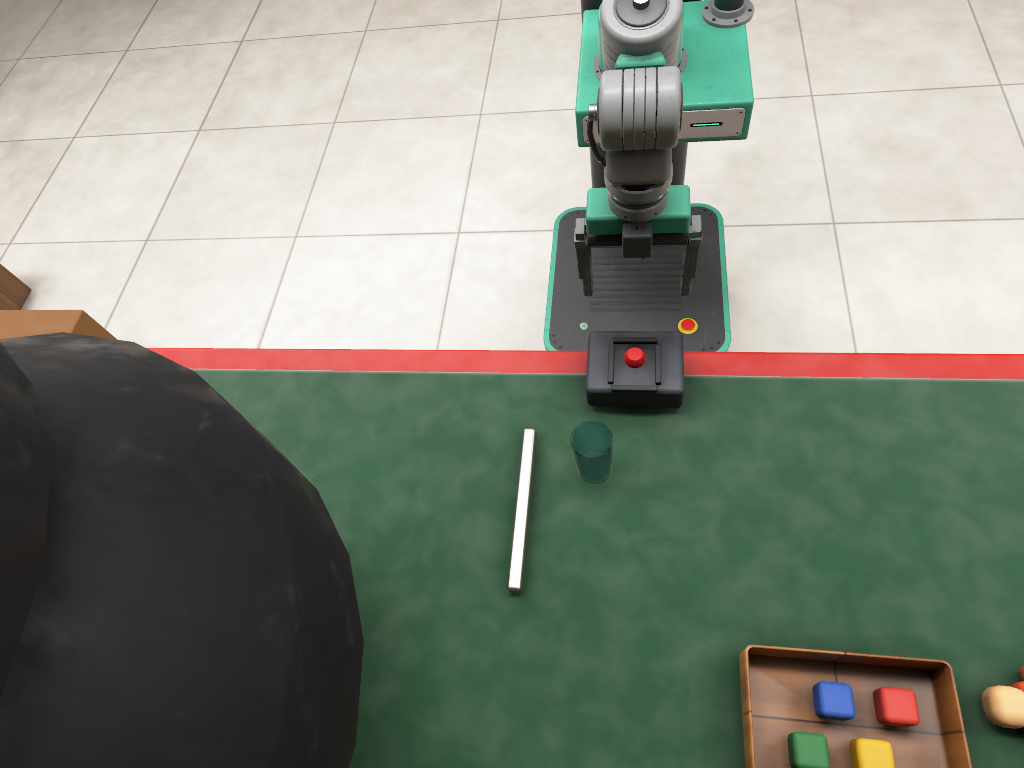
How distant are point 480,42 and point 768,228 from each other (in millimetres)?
1506

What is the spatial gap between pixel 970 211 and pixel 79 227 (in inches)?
122.73

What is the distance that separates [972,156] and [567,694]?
2237mm

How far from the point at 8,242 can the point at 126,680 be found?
291.7 centimetres

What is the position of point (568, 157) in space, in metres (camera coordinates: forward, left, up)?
(2.406, -0.202, 0.809)

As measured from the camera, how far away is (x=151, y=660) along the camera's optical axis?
1.359 feet

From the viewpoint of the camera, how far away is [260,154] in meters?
2.67

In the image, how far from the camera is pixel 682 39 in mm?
1135

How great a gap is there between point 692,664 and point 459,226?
5.965 feet

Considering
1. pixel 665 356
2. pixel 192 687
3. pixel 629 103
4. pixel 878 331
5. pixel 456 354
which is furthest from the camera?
pixel 878 331

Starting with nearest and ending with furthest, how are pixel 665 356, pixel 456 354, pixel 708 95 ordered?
pixel 665 356
pixel 456 354
pixel 708 95

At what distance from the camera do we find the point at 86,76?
314.4 cm

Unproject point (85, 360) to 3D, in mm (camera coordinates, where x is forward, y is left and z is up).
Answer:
(564, 357, 20)

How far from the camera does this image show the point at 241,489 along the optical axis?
517 millimetres

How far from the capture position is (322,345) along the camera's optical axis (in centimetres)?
214.7

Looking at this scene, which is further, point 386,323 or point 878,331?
point 386,323

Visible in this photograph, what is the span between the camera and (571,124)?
8.169 ft

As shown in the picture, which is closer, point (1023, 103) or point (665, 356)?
point (665, 356)

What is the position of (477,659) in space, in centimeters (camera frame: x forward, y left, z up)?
(79.8, 4.1, -32.6)

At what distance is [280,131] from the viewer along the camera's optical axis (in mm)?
2724

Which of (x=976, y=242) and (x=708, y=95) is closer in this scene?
(x=708, y=95)

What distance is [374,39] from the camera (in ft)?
9.67

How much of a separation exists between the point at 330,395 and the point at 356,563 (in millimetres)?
266
